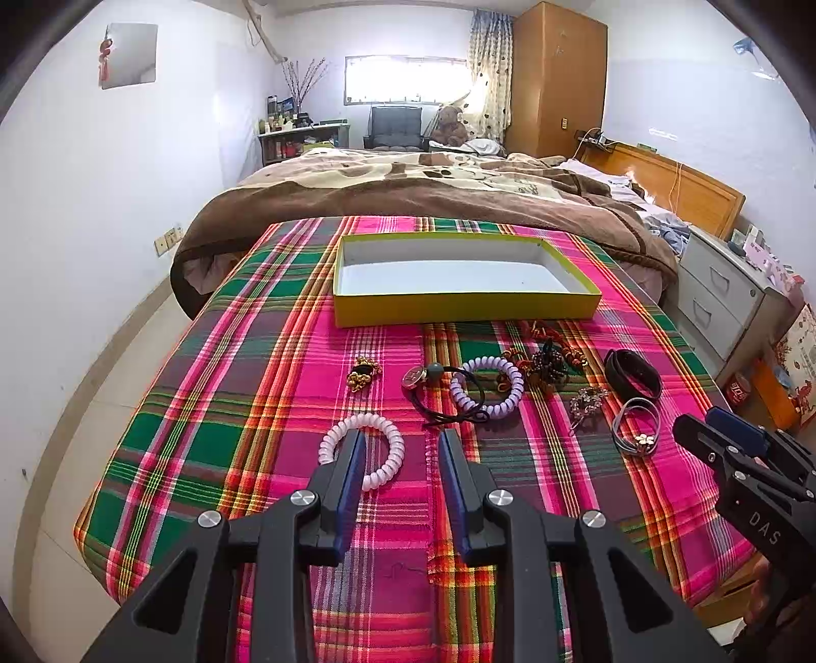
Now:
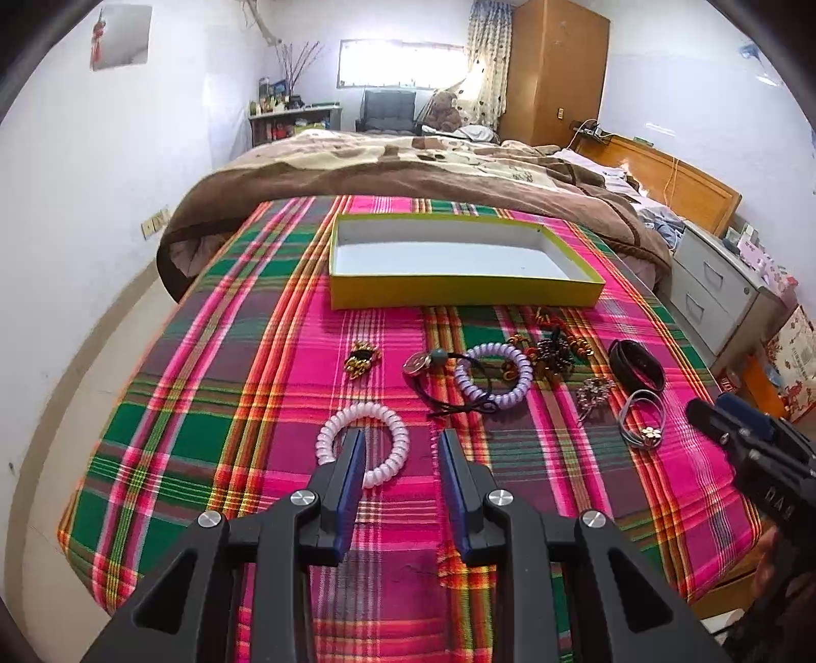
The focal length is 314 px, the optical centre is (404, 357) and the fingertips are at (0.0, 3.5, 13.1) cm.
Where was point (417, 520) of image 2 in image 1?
[410, 521]
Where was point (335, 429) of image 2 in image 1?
[336, 437]
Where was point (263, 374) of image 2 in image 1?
[272, 387]
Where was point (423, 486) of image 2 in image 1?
[416, 490]
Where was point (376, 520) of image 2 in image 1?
[371, 521]
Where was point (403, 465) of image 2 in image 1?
[398, 470]
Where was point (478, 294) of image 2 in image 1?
[477, 310]
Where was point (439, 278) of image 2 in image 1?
[439, 296]
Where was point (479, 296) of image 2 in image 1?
[477, 312]
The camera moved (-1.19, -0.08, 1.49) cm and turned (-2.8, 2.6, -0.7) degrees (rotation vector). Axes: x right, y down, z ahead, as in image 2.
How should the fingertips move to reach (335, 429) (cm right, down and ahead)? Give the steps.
In image 1: (336, 437)
Lens distortion: small
Corrected for the turn = (336, 437) rotated by (2.8, -2.6, 0.7) degrees = (321, 421)
Parallax in x = 321 − 335 = -14 px
Pixels from centre = 321 − 404 = -83 px
Depth = (focal length × move right − pixels from centre × move ahead) / parallax = (314 × (-1.19) − (-83) × 1.49) / (-14) = (-373.66 − (-123.67)) / (-14) = -249.99 / (-14) = 17.9 cm
Right of the camera ≈ -4.1 cm
Down from the camera ≈ 4.3 cm
From the fingertips = (right, down, depth) − fingertips = (-4.1, 4.3, 17.9) − (0.0, 3.5, 13.1) = (-4.1, 0.8, 4.8) cm
Is that point where the fingertips would close? no
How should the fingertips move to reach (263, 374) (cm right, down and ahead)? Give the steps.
In image 1: (272, 387)
Lens distortion: small
Corrected for the turn = (272, 387) rotated by (2.8, -2.6, 0.7) degrees = (255, 370)
Parallax in x = 255 − 263 = -8 px, too small to triangulate
Estimated depth ≈ 20.6 cm
Right of the camera ≈ -9.9 cm
Down from the camera ≈ 1.2 cm
From the fingertips = (right, down, depth) − fingertips = (-9.9, 1.2, 20.6) − (0.0, 3.5, 13.1) = (-9.9, -2.3, 7.5) cm
Is that point where the fingertips would close? no
